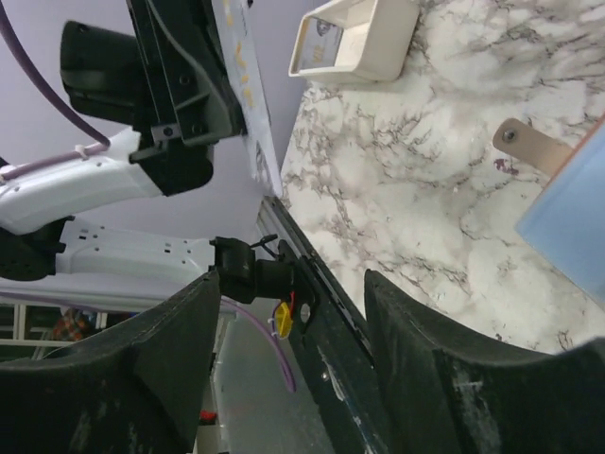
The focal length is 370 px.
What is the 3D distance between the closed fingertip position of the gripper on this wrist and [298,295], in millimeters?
449

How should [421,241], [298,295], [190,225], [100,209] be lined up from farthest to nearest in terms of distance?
1. [190,225]
2. [100,209]
3. [298,295]
4. [421,241]

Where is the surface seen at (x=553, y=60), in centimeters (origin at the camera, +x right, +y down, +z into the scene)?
(17.7, -12.1, 26.1)

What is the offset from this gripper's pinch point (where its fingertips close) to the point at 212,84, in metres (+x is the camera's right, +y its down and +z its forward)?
(-0.041, -0.092, 0.035)

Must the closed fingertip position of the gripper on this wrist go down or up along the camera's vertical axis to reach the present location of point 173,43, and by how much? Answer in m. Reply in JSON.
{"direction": "up", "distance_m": 0.120}

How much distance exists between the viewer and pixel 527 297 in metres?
0.253

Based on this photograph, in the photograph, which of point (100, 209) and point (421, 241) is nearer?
point (421, 241)

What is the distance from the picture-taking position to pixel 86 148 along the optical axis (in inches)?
14.79

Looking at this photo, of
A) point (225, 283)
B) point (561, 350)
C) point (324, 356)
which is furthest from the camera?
point (225, 283)

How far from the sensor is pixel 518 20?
29.3 centimetres

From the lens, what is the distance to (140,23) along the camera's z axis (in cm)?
21.6

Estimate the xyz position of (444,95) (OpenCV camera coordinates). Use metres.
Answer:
(0.136, -0.131, 0.359)

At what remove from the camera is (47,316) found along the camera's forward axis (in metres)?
2.046

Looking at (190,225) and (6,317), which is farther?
(6,317)

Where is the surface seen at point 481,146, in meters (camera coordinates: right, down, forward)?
(0.148, -0.070, 0.309)

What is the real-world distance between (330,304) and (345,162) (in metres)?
0.199

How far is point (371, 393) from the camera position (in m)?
0.391

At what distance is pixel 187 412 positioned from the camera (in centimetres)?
10.2

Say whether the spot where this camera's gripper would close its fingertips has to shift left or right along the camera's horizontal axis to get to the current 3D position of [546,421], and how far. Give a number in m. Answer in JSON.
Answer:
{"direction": "right", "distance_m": 0.031}

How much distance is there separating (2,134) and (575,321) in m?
0.841

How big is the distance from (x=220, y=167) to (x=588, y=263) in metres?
0.704

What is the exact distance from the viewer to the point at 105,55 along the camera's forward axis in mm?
242

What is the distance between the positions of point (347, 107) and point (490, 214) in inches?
12.53

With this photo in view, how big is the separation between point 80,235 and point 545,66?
1.697ft

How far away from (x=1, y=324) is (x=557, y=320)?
2.560m

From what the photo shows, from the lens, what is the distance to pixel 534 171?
26.2cm

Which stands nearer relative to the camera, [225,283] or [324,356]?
[324,356]
